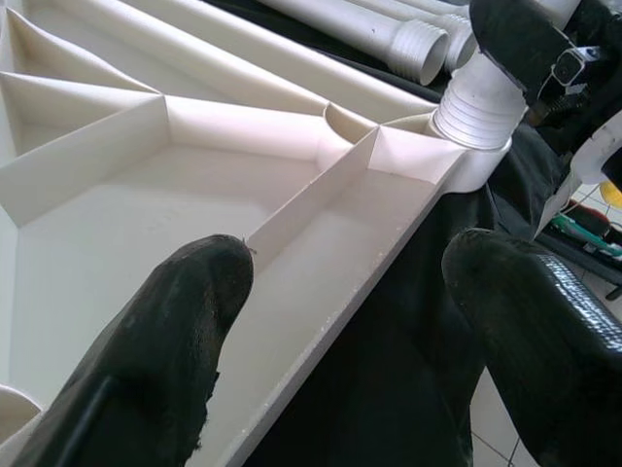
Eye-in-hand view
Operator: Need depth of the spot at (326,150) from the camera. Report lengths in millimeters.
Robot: roughly 267 millimeters
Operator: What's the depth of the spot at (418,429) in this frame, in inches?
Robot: roughly 6.7 inches
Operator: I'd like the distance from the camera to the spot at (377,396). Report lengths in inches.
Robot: roughly 6.7 inches
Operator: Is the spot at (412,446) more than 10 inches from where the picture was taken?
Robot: no
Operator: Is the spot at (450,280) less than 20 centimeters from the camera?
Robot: yes
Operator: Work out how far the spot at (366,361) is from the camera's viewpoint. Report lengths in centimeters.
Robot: roughly 17.9 centimeters
